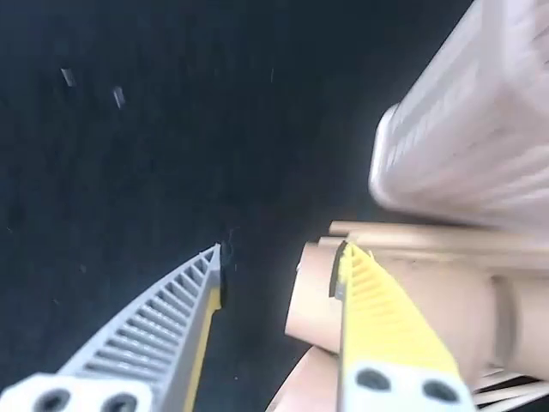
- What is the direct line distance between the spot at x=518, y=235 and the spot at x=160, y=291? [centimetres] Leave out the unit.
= 24.4
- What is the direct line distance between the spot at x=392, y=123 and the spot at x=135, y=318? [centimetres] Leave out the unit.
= 20.7
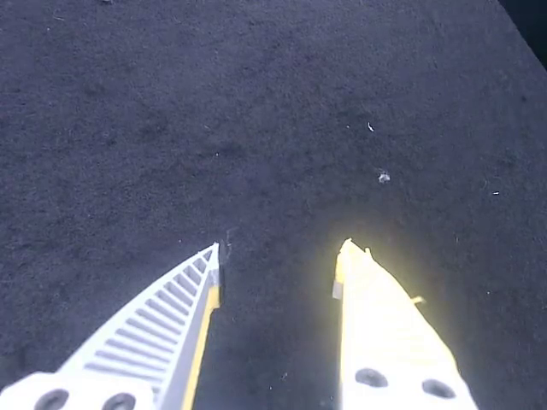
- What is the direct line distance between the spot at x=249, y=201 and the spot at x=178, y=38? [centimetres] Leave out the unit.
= 11.5
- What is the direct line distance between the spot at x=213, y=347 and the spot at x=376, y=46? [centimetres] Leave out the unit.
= 25.4
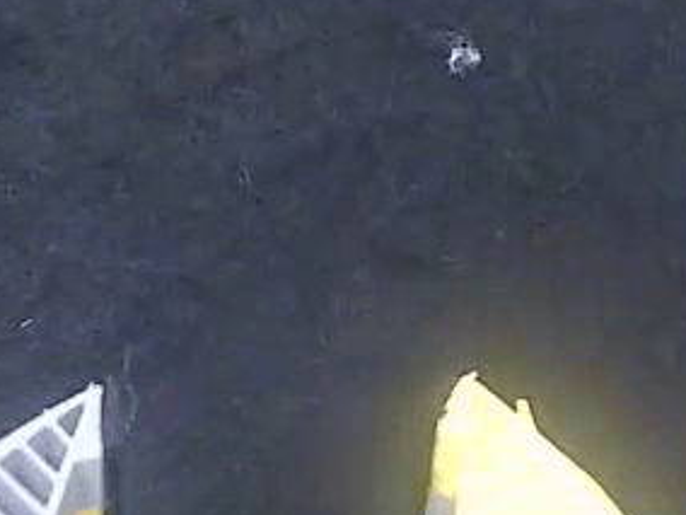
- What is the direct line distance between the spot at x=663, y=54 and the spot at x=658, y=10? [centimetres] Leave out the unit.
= 1.3
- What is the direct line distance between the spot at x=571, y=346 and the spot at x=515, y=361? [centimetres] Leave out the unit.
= 1.5
